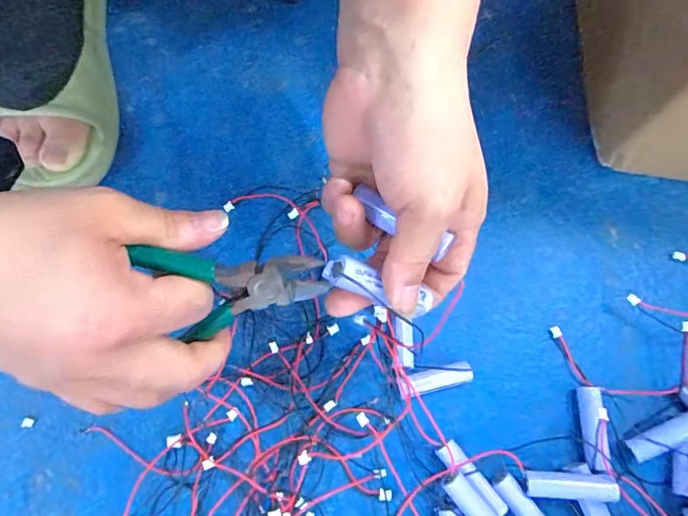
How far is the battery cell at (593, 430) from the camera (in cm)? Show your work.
Opposite edges: (590, 386), (600, 473)
Actual size ≈ 5.6 cm
Apparent size = √((600 - 590)² + (473 - 386)²) = 88 px
Focal length ≈ 480 px
Distance from the camera = focal length · actual size / apparent size = 480 · 5.6 / 88 = 30.5 cm
